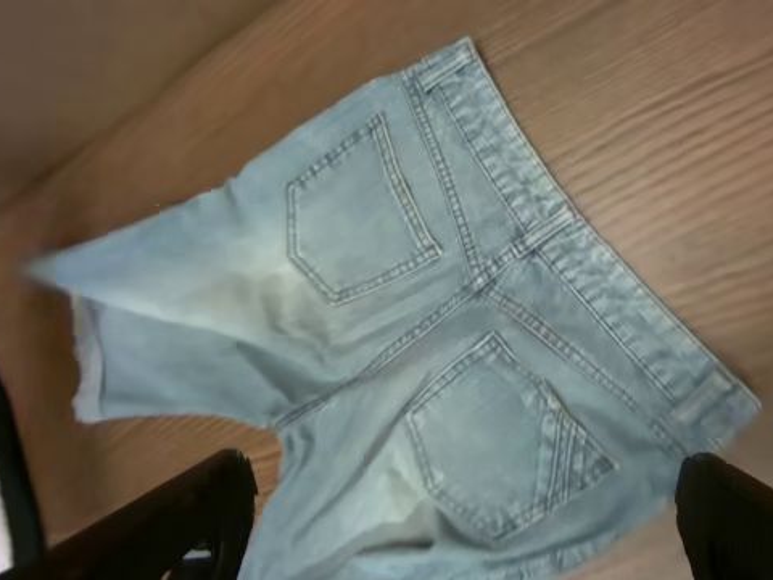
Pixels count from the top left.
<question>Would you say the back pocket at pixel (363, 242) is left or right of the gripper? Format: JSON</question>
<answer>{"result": "left"}</answer>
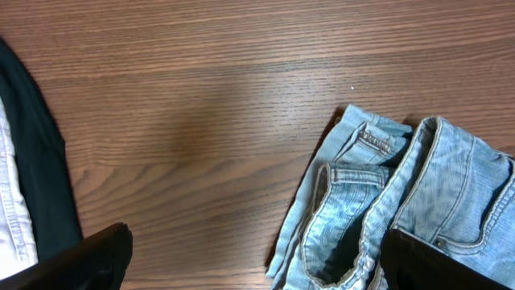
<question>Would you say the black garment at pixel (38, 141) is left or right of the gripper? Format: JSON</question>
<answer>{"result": "left"}</answer>
